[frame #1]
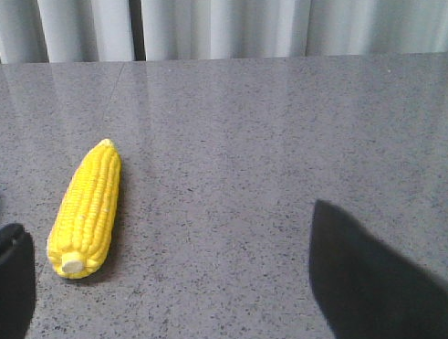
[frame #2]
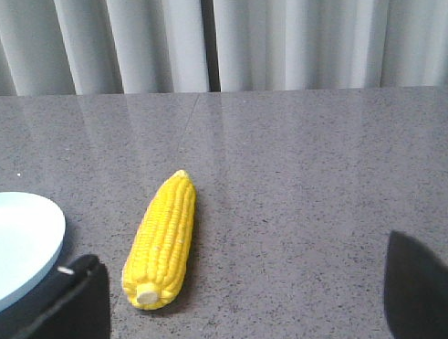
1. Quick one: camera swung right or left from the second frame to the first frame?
Right
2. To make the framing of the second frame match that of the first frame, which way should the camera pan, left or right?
Right
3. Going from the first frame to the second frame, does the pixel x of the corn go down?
No
